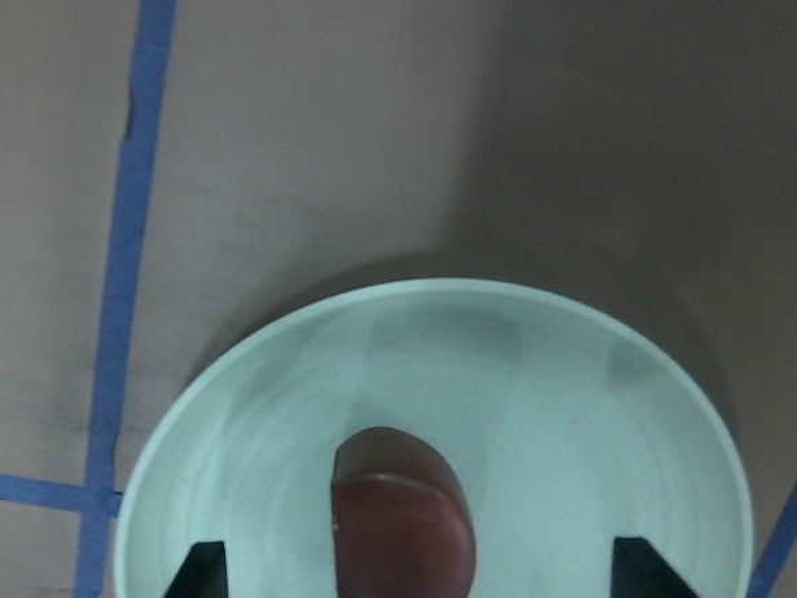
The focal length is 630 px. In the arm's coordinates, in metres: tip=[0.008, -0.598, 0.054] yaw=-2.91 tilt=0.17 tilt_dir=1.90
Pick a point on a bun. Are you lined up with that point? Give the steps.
Bun: at (402, 537)
Going straight down, the gripper lands at: (409, 520)
Error right in the picture ≈ -0.002 m
Error up in the picture ≈ -0.005 m
Picture right, in the arm's axes = (cos(yaw), sin(yaw)) = (cos(-2.91), sin(-2.91)) = (-0.973, -0.230)
Picture up, in the arm's axes = (-sin(yaw), cos(yaw)) = (0.230, -0.973)
Move = error right × picture right + error up × picture up = -0.002 × (-0.973, -0.230) + (-0.005) × (0.230, -0.973) = (0.001, 0.005) m
New position = tip + move = (0.008, -0.598) + (0.001, 0.005) = (0.009, -0.593) m
Length of the move = √(0.001² + 0.005²) = 0.005 m
Lined up (within 0.02 m)? 0.005 < 0.02, so yes
